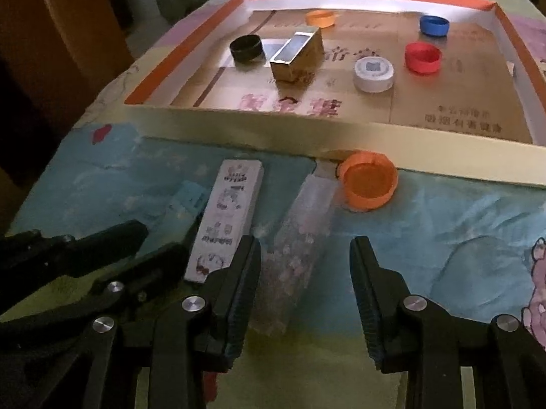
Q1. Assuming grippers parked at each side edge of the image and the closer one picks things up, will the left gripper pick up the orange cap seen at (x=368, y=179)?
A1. No.

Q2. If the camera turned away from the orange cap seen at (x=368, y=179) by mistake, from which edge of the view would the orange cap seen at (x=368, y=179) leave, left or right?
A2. Right.

